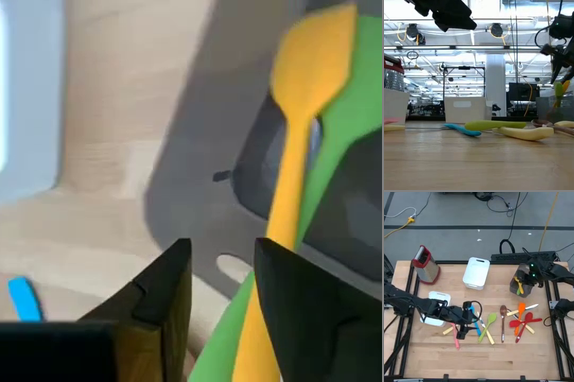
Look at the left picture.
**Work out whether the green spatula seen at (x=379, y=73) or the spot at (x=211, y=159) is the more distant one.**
spot at (x=211, y=159)

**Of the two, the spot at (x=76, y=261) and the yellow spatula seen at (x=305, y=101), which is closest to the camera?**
yellow spatula seen at (x=305, y=101)

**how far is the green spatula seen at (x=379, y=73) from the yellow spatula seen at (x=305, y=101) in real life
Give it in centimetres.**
3.5

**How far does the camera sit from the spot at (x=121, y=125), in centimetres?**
27.4

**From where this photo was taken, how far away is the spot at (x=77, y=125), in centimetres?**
29.9

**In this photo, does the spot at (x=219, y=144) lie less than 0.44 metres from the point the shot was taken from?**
Yes

